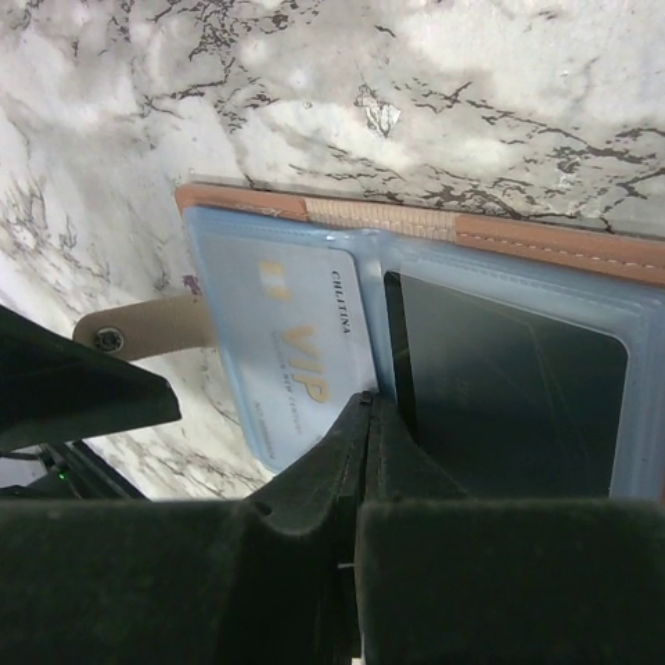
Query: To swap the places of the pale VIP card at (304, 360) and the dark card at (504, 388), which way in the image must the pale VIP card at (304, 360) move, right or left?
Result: right
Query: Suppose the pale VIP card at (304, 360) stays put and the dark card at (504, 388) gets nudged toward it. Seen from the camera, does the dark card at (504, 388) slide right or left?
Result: left
